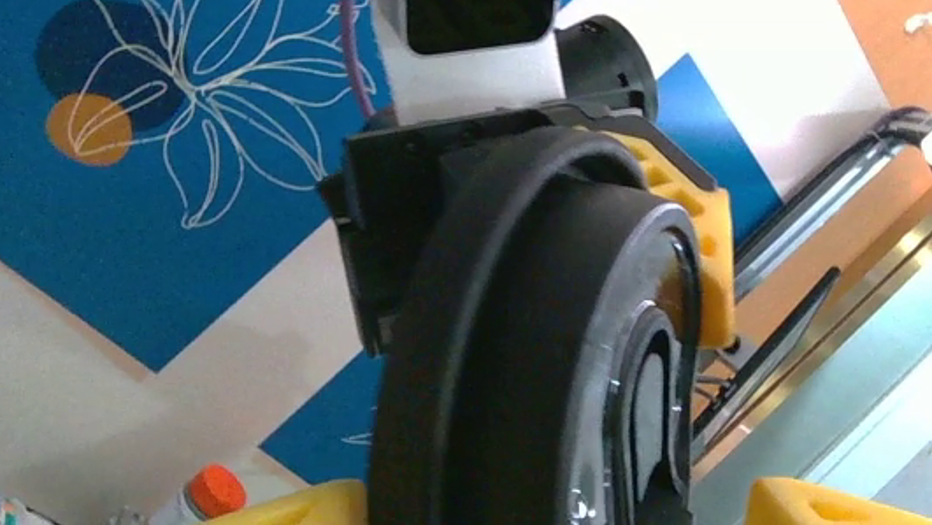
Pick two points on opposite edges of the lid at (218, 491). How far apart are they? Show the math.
Physical size ≈ 4.2 cm
Opposite edges: (199, 511), (233, 477)
Apparent size = √((233 − 199)² + (511 − 477)²) = 48 px
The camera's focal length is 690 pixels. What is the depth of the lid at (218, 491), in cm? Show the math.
Depth = focal length × physical size ÷ apparent size = 690 × 4.2 ÷ 48 = 60.4 cm
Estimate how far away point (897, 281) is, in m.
1.143
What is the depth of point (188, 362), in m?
0.655
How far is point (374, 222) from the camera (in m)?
0.180
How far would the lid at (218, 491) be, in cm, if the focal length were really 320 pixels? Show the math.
Depth = focal length × physical size ÷ apparent size = 320 × 4.2 ÷ 48 = 28.0 cm
